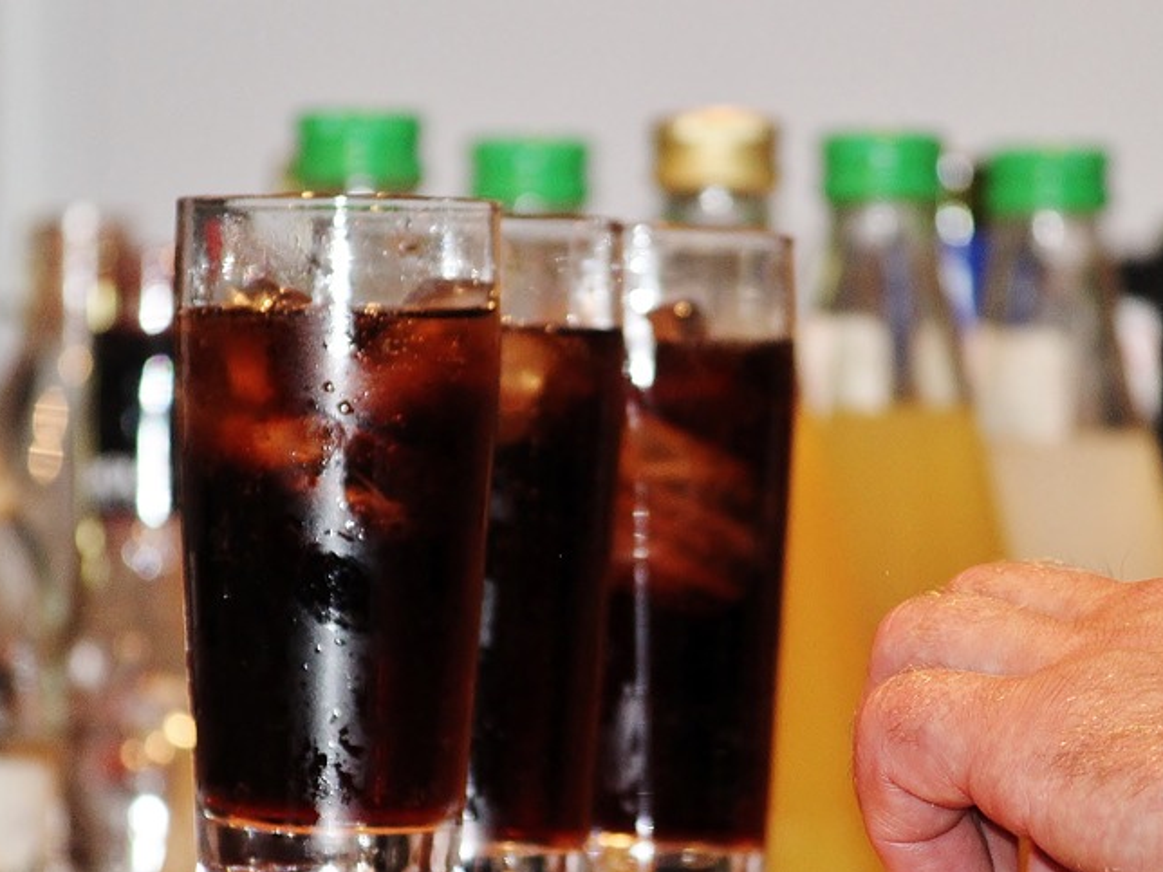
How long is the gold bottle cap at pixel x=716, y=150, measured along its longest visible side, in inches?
1.3 inches
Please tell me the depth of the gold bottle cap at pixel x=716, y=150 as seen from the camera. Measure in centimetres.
109.7 centimetres
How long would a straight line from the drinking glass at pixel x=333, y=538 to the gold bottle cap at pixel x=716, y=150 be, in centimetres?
37.7 centimetres
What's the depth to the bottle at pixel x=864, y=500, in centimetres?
110.2 centimetres
